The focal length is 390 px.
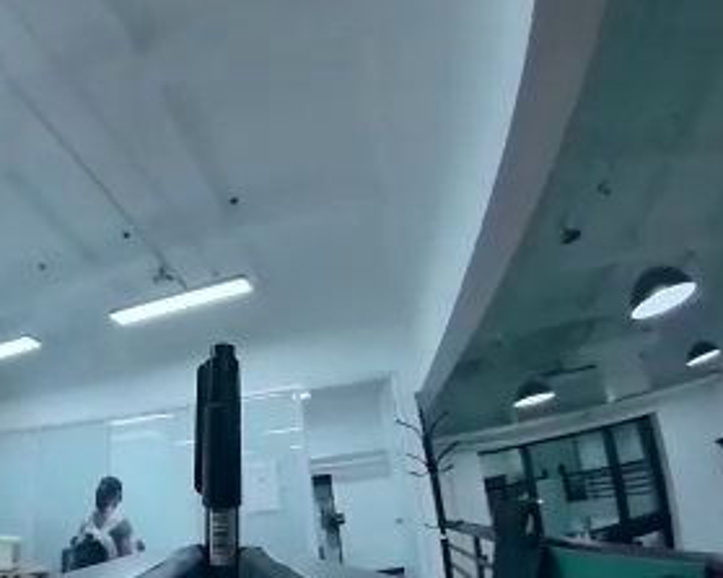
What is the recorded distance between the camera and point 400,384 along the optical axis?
3.771 metres

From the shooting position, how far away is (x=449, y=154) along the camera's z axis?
73.03 inches

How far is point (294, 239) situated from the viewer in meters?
3.956

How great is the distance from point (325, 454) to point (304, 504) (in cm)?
267.5

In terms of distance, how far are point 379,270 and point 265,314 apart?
4.296 feet

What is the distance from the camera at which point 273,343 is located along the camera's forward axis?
397.9cm

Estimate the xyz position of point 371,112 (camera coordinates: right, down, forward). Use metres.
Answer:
(0.123, -1.333, 3.020)

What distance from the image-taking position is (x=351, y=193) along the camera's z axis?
3.621 meters

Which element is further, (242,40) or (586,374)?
(586,374)

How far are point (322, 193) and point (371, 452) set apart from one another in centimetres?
405.0

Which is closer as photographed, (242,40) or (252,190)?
(242,40)

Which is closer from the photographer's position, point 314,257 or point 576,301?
point 314,257

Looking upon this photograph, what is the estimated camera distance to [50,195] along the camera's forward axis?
8.631 feet

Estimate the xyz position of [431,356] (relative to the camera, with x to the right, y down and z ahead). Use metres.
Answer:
(0.528, 0.486, 2.980)

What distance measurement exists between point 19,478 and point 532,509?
5.173 metres

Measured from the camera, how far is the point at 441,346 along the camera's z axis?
8.939 ft

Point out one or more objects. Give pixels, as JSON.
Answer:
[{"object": "slim black pen", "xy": [221, 483]}]

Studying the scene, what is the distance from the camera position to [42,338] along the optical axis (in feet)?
12.659
